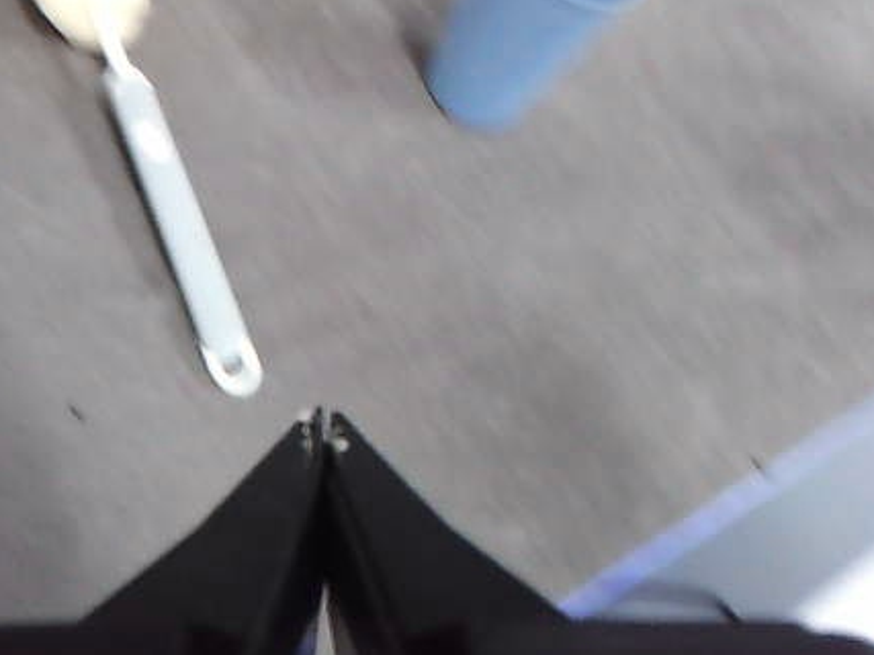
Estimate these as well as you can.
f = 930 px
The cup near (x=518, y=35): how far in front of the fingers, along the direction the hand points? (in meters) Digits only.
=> 0.365
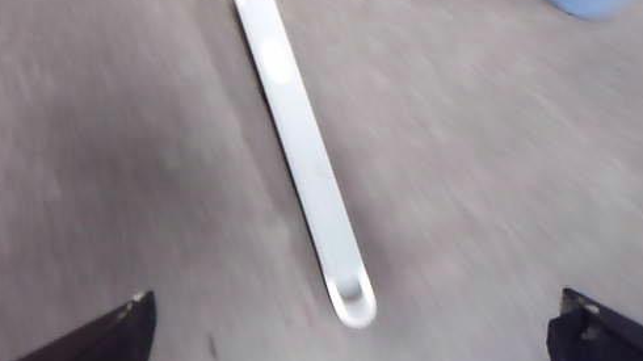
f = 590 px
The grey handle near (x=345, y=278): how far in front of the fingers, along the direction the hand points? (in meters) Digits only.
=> 0.132
